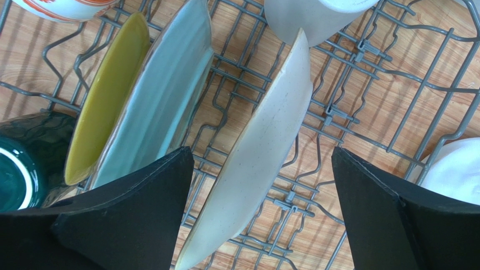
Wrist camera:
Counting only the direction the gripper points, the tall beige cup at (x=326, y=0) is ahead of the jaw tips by 87 mm.
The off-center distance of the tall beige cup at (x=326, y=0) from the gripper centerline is 41 mm to the right.
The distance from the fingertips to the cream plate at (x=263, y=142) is 18 mm.
